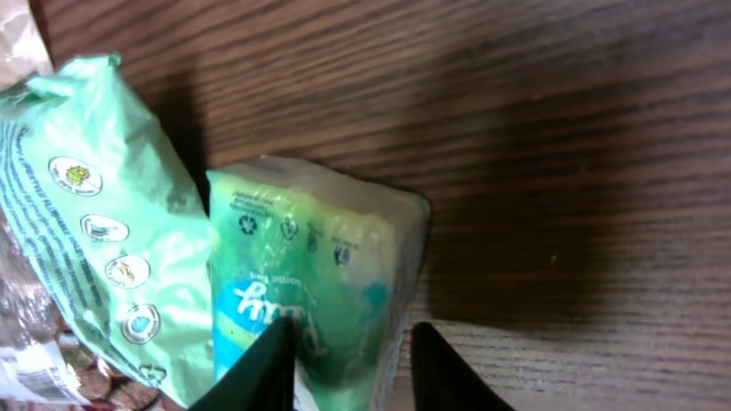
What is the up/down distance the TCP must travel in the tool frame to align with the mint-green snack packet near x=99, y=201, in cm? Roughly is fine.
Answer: up 3 cm
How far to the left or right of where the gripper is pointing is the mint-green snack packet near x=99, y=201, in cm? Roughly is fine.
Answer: left 7 cm
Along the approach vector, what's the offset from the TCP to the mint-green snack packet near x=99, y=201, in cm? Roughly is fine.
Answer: 2 cm
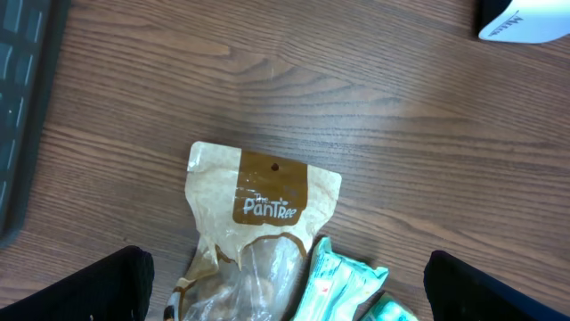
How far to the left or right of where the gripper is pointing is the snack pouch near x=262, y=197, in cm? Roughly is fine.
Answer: left 2 cm
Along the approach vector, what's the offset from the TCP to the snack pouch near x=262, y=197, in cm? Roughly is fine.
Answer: 14 cm
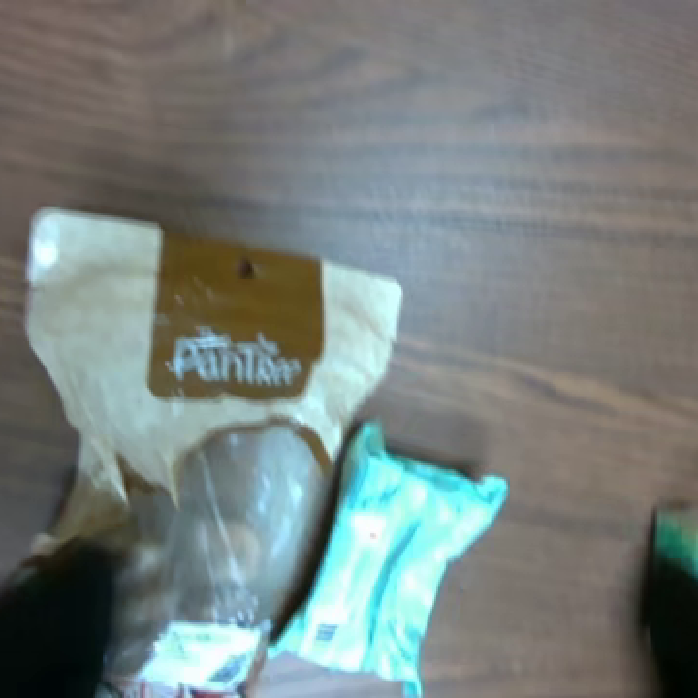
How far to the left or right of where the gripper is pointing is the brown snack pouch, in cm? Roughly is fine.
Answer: left 6 cm
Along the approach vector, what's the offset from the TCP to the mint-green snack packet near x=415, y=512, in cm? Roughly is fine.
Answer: 15 cm
